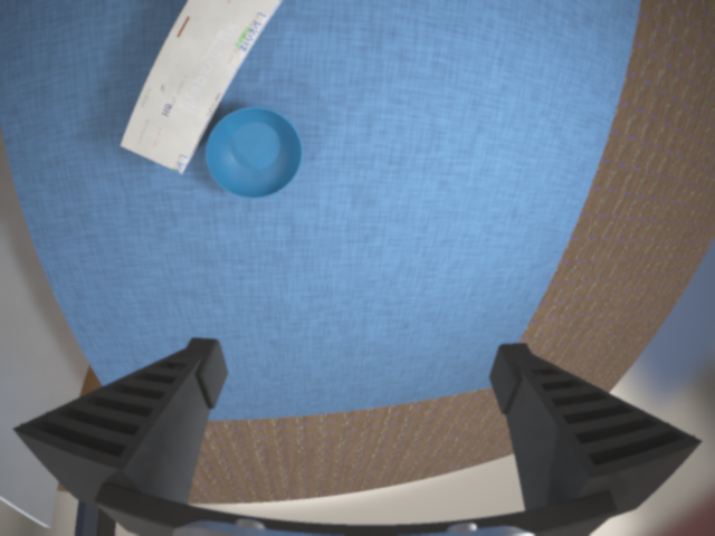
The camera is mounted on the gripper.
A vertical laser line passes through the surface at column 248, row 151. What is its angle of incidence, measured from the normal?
approximately 0°
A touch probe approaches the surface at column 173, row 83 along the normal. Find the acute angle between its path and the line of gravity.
approximately 0°
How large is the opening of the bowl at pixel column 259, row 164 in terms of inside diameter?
approximately 12 cm
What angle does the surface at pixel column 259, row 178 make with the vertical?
approximately 49°
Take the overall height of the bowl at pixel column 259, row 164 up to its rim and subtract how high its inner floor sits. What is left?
approximately 4 cm
